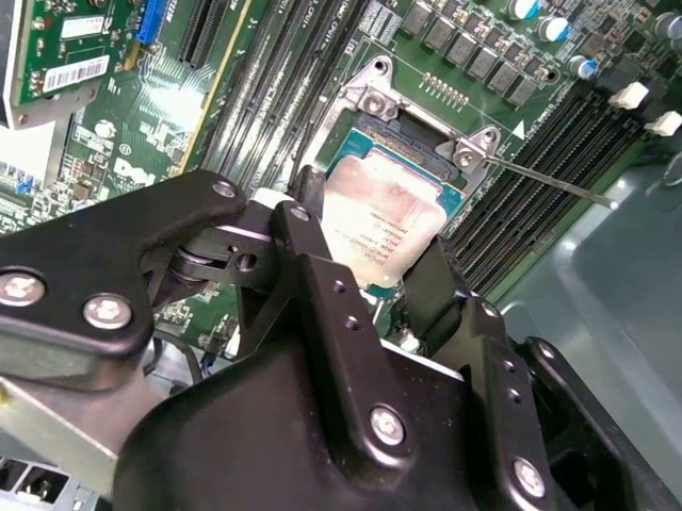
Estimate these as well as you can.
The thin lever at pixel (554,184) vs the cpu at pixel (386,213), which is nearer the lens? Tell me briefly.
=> Going with the cpu.
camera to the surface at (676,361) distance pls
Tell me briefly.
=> It's 5.4 in away.
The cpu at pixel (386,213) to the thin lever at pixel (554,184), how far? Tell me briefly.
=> 3.8 in or so.
